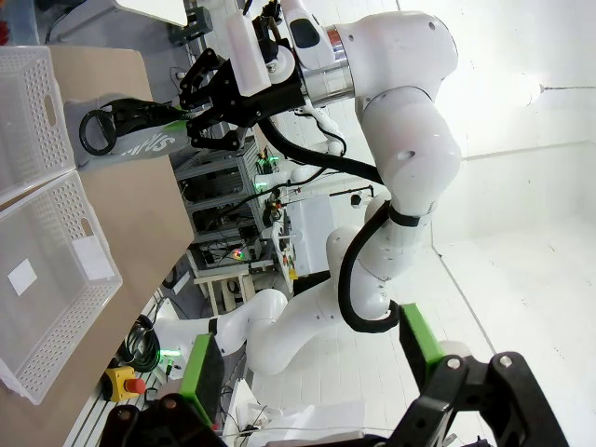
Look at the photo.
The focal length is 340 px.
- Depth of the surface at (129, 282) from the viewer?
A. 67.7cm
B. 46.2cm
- A. 67.7cm
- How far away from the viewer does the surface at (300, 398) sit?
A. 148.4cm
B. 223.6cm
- B. 223.6cm
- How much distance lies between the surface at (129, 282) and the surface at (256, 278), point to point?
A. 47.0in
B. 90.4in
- B. 90.4in
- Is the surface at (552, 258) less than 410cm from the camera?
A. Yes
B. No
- A. Yes
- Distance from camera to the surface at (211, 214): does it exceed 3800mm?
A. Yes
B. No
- B. No
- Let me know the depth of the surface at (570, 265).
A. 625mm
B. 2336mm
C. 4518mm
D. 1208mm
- B. 2336mm
